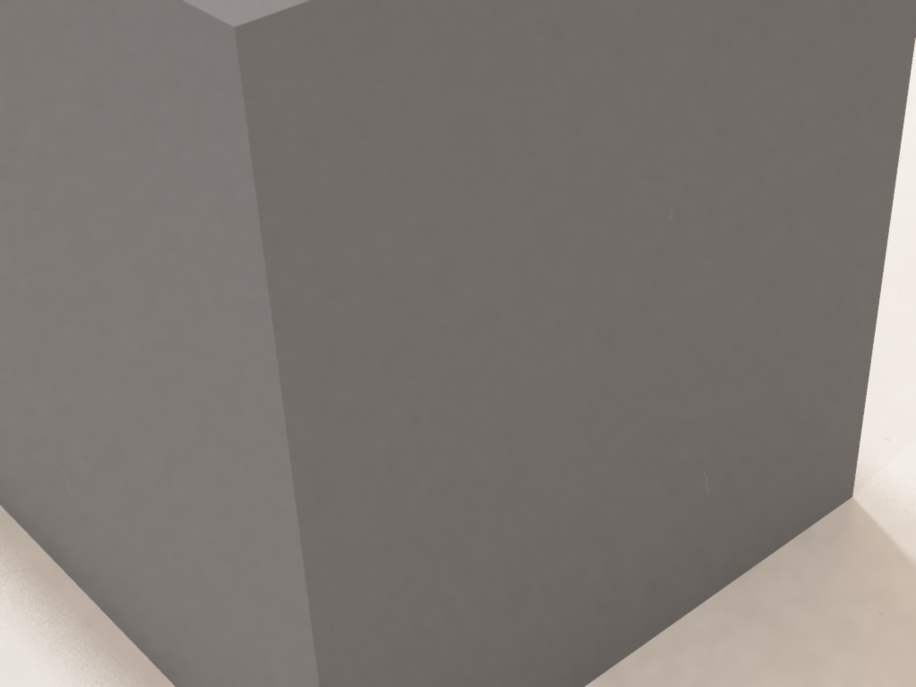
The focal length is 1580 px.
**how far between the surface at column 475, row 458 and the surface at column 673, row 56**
Approx. 10 cm

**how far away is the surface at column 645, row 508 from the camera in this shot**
Approx. 41 cm

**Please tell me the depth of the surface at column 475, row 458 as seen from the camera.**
Approx. 36 cm

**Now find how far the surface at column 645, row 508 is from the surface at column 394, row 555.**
Approx. 9 cm

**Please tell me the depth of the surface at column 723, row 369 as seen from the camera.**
Approx. 41 cm

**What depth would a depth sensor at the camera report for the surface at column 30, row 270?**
Approx. 39 cm

